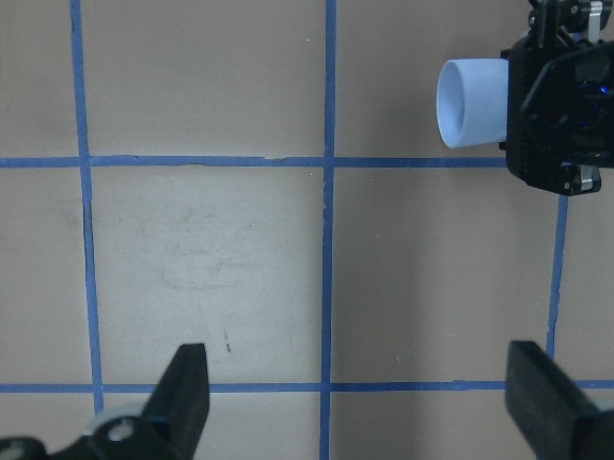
**Estimate the depth separation of the spot at pixel 94,418 relative to the spot at pixel 588,172.**
21.4 centimetres

**How far from the camera would you say the spot at pixel 19,79 is?**
48.0 centimetres

**Along the viewing direction, how far away is the spot at pixel 101,41?**
47.5 centimetres

**Could you estimate how far the spot at pixel 122,228 is from the camera?**
50.3 centimetres

